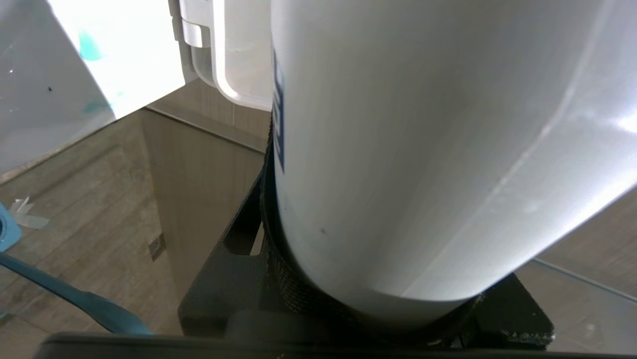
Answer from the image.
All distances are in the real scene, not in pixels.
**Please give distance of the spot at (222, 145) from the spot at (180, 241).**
Roughly 13.5 inches.

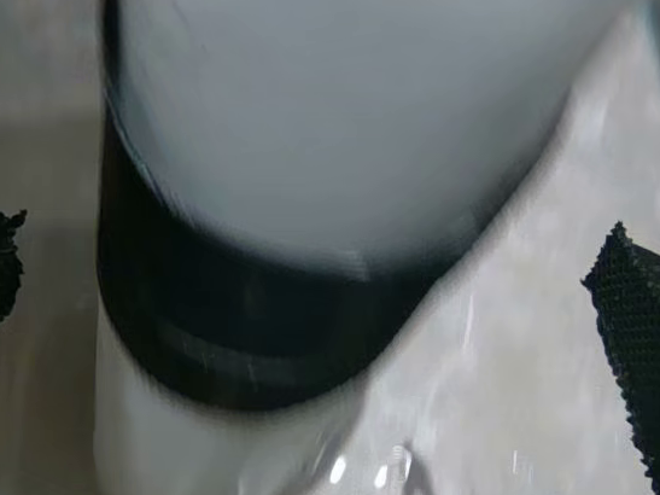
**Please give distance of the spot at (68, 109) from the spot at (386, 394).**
Roughly 6.8 inches.

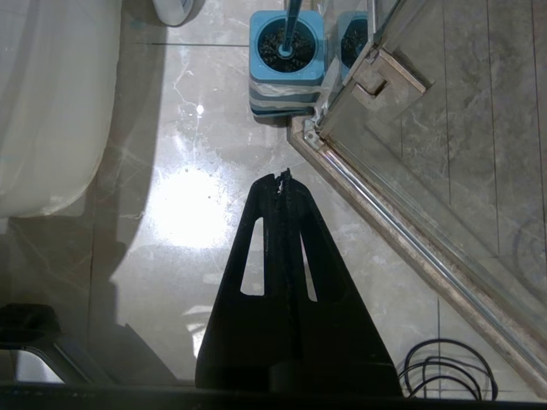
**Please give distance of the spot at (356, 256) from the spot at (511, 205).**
Roughly 10.2 inches.

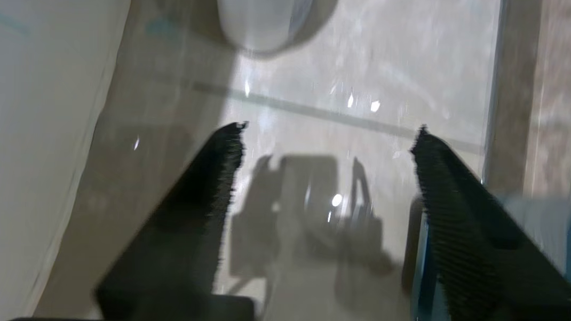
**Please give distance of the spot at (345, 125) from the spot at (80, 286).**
Roughly 9.0 inches.

